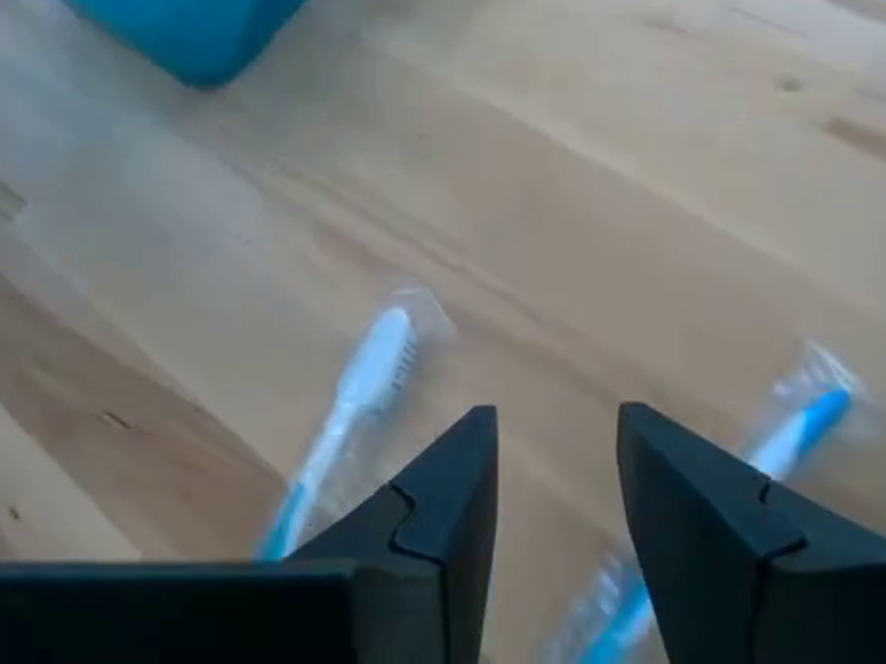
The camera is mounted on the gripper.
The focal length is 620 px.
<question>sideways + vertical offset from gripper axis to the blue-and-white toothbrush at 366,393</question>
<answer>It's 50 millimetres left and 23 millimetres down in the gripper's frame.</answer>
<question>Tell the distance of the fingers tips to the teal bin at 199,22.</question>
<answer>194 millimetres away.</answer>
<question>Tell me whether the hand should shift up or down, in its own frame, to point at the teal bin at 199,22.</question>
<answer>For pointing at the teal bin at 199,22, the required vertical shift in the gripper's own frame is up.</answer>
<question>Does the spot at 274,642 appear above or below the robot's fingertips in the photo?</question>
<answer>In the photo, the spot at 274,642 is below the robot's fingertips.</answer>
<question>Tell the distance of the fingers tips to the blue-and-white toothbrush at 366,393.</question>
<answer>79 millimetres away.</answer>
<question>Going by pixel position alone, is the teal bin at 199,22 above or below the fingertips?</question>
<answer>In the 2D image, the teal bin at 199,22 is above the fingertips.</answer>
